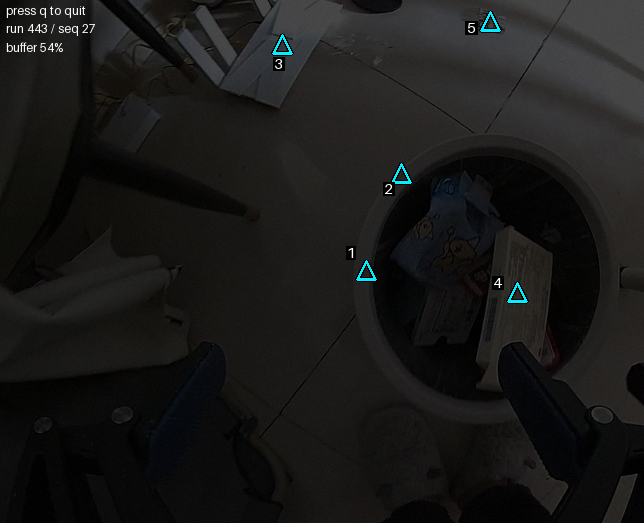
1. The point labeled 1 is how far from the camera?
About 9.5in
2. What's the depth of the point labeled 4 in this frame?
About 9.2in
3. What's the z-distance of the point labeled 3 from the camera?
About 19.0in
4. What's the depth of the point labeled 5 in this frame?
About 17.3in
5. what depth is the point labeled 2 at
About 9.3in
